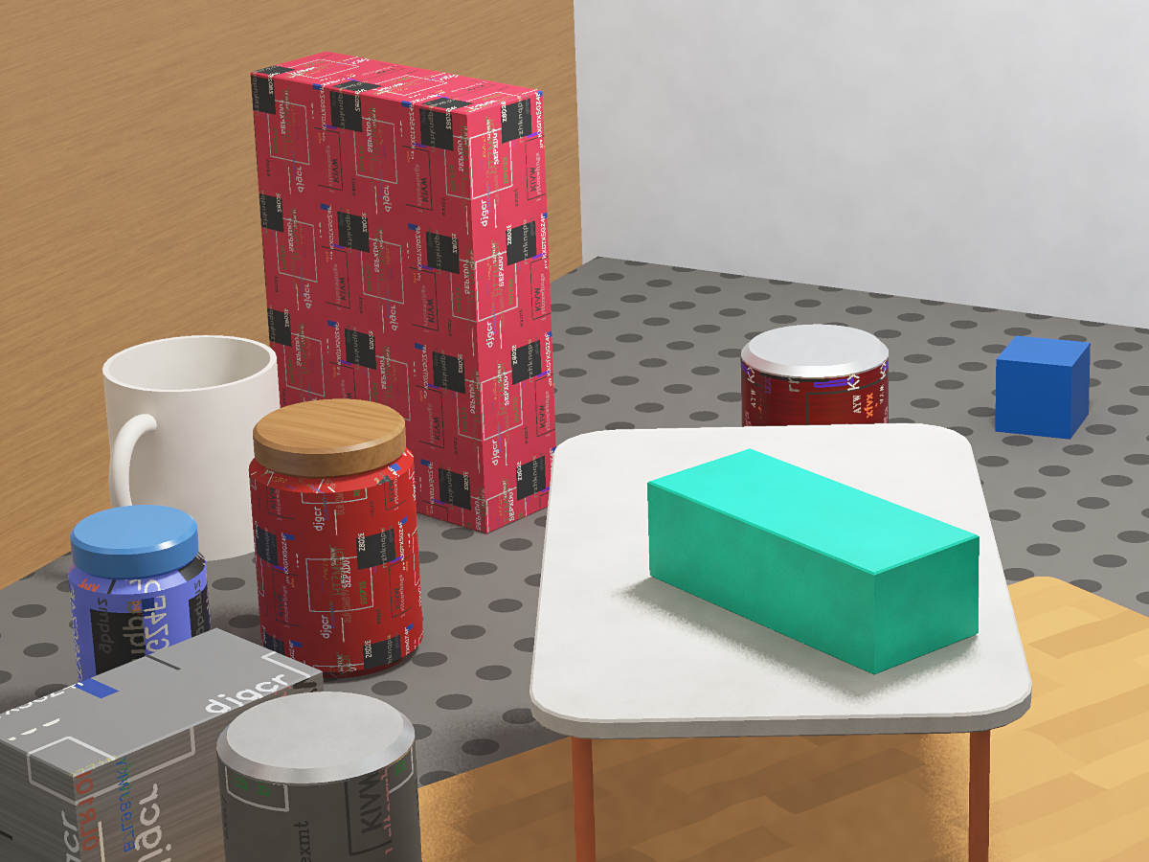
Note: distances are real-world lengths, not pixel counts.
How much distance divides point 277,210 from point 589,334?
321 millimetres

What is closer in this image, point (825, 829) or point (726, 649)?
point (726, 649)

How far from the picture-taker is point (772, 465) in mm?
1228

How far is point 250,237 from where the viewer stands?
4670 millimetres

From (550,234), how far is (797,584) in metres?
3.492

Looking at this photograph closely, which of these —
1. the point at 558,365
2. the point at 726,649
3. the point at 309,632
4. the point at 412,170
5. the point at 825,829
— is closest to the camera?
the point at 726,649

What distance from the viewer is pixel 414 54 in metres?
5.745

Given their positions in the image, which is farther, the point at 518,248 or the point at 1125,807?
the point at 518,248

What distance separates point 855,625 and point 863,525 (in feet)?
0.150

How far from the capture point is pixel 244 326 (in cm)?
426.9

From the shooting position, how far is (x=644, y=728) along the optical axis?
1110 mm

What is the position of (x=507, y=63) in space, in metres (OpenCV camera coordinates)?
(-0.120, -0.662, 5.650)

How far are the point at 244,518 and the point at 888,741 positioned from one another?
0.396 metres

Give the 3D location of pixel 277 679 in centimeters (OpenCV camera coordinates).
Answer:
(-12.4, 10.4, 131.1)

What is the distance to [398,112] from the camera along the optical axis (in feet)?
5.233

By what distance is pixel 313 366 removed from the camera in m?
1.695

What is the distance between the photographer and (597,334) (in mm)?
1945

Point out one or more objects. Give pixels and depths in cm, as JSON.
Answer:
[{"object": "jar", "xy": [336, 536], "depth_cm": 144.7}, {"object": "cube", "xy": [1042, 387], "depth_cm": 174.0}]
